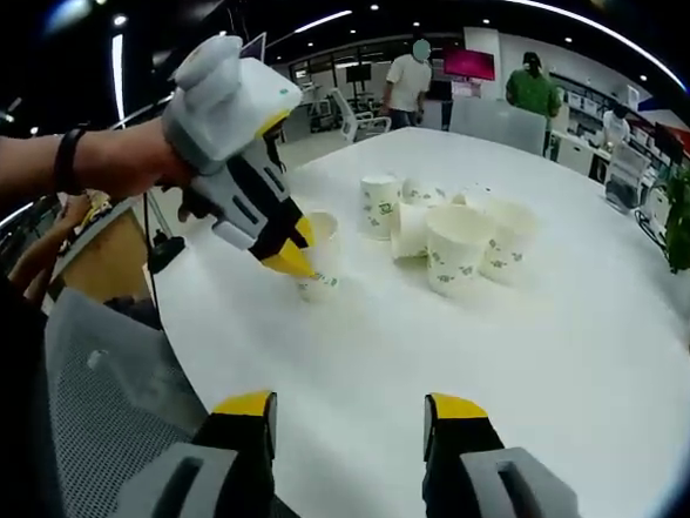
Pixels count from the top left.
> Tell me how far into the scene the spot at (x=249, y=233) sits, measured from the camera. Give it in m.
About 0.179 metres from the camera.
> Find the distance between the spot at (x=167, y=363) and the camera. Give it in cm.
It's about 22.4 centimetres away.
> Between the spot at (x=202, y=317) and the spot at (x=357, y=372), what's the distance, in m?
Estimated: 0.213 metres.
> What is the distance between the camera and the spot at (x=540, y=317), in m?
Roughly 0.212 metres from the viewpoint.
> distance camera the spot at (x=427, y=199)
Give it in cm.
Somewhere near 32.5 centimetres.
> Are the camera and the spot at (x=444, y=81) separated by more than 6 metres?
no
